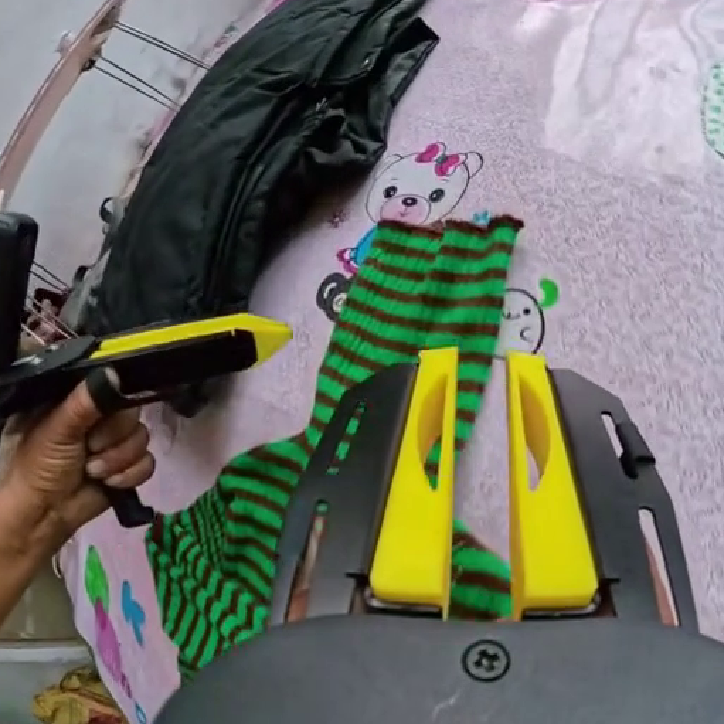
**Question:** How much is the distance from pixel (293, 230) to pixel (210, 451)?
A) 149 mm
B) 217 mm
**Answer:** B) 217 mm

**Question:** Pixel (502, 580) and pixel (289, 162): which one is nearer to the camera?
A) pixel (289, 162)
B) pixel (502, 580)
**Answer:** B) pixel (502, 580)

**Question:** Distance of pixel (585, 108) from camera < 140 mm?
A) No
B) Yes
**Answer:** A) No

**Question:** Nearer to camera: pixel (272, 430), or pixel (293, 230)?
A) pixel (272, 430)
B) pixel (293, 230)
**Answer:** A) pixel (272, 430)

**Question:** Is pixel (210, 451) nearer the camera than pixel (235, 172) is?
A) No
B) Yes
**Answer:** A) No

